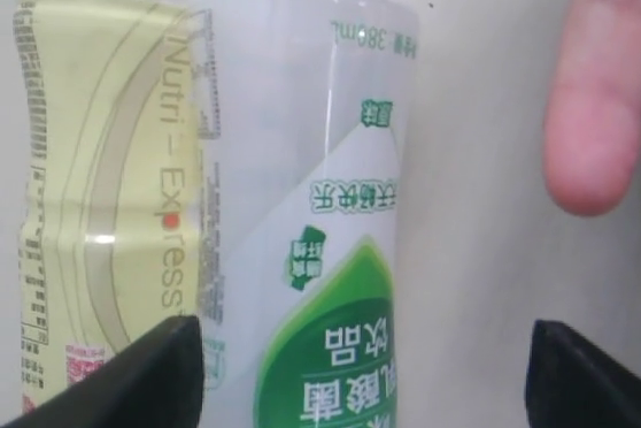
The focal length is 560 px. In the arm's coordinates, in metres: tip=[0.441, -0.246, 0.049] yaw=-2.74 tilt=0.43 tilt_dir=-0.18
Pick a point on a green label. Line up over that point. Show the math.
Green label: pixel (325, 396)
Spot straight below the gripper: (448, 279)
Offset right in the image: about -0.020 m
Offset up in the image: about -0.019 m
Image right, in the arm's axes = (cos(yaw), sin(yaw)) = (cos(-2.74), sin(-2.74)) = (-0.920, -0.391)
Image up, in the arm's axes = (-sin(yaw), cos(yaw)) = (0.391, -0.920)
Move = offset right * image right + offset up * image up = -0.020 * (-0.920, -0.391) + (-0.019) * (0.391, -0.920) = (0.011, 0.025) m
New position = tip + move = (0.441, -0.246) + (0.011, 0.025) = (0.452, -0.221) m
Distance to move = sqrt(0.011^2 + 0.025^2) = 0.027 m
Lined up already (within 0.02 m)? 0.027 >= 0.02, so no
